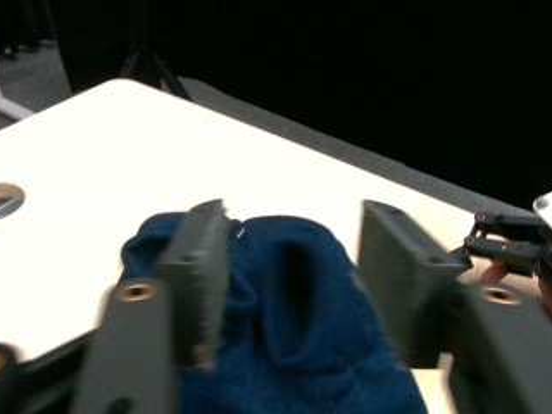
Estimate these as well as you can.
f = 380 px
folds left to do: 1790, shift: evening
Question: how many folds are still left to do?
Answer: there are 1790 folds left to do.

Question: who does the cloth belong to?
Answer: i can't tell who owns it from the photo.

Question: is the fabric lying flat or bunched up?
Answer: it's bunched up, with folds in it.

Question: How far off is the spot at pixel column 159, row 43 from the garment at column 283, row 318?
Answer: 150.2 cm.

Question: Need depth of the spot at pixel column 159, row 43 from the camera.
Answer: 145.7 cm.

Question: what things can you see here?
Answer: there's a dark blue cloth, a white table, black gripper fingers, part of another black device on the right and a grey floor.

